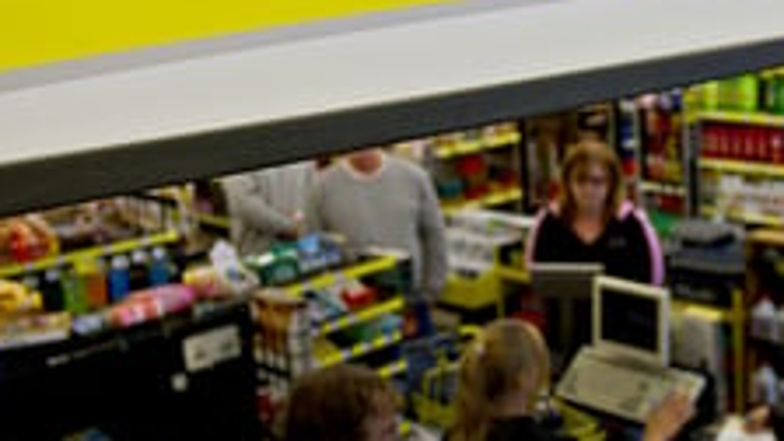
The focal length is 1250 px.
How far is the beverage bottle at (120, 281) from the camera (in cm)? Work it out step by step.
Endpoints: (118, 255), (118, 300)
Physical span ≈ 18.6 cm
Span in the image = 300 - 255 = 45 px
Distance from the camera = focal length * physical span / span in the image = 1250 * 18.6 / 45 = 516.7 cm
